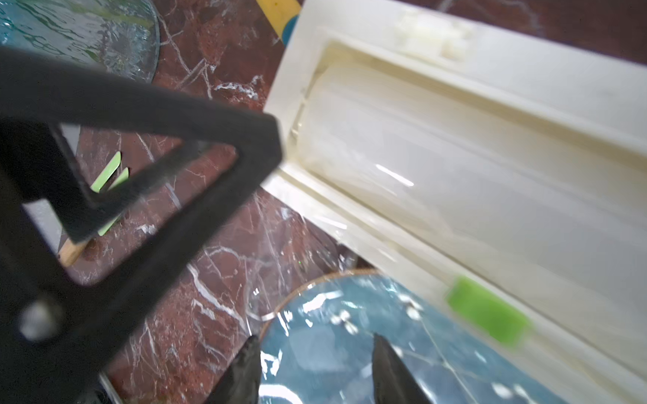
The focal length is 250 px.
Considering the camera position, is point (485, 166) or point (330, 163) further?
point (330, 163)

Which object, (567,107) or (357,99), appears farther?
(357,99)

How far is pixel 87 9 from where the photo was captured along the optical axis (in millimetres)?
220

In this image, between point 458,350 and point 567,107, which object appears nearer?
point 567,107

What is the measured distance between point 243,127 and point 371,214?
2.46 inches

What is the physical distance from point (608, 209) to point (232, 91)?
25.3 cm

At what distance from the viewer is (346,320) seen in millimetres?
176

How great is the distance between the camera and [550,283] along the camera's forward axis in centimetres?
8.9

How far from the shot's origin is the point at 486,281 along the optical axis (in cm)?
9.4

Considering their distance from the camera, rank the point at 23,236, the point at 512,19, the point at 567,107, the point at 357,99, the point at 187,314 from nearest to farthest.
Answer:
the point at 23,236, the point at 567,107, the point at 357,99, the point at 512,19, the point at 187,314

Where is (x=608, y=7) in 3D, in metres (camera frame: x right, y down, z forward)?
(0.142, -0.090, 0.131)

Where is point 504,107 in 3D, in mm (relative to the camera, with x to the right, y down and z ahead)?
(65, -32, 93)

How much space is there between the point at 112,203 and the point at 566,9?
0.811 ft

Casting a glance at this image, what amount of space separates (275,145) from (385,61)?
6.5 centimetres

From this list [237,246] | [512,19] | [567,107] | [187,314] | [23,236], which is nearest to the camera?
[23,236]

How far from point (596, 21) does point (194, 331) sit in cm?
37.6

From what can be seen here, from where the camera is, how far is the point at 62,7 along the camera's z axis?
207 mm

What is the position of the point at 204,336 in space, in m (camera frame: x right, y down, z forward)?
(-0.126, 0.132, 0.259)

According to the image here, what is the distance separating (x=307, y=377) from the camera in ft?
0.623

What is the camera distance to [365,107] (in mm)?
112

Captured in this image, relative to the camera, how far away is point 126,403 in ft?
1.080

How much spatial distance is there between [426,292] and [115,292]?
97 mm

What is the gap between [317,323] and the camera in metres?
0.180
